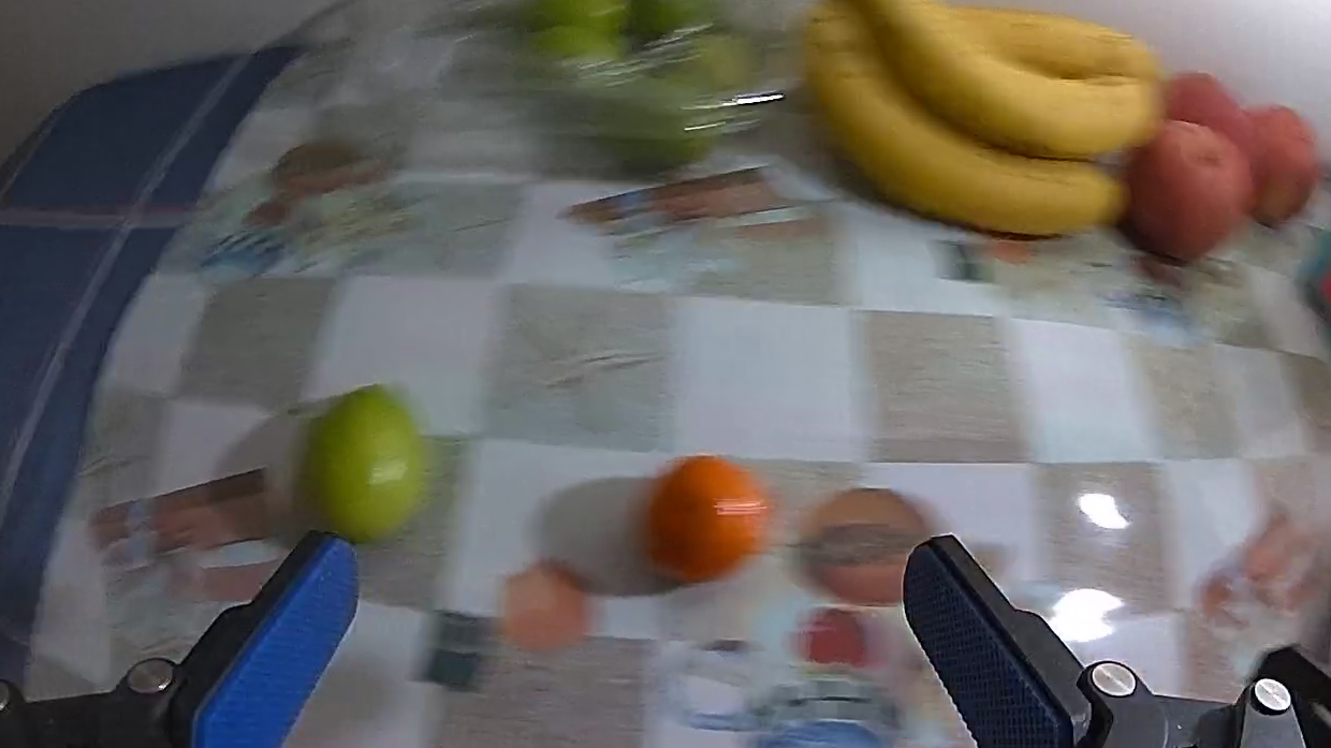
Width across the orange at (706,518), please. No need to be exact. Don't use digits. thirty-four millimetres
